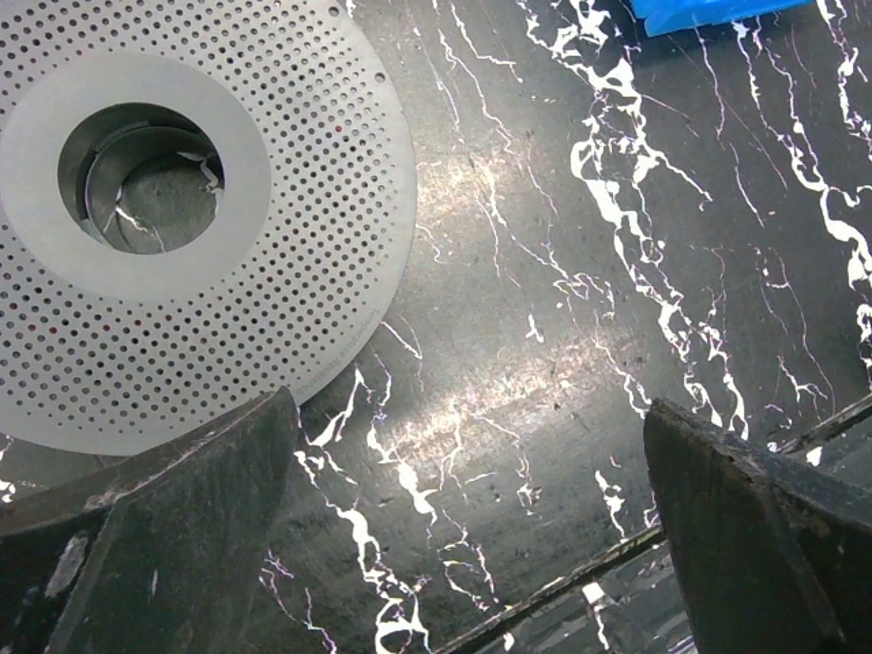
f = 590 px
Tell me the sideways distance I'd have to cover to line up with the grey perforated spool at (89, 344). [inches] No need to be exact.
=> 5 inches to the left
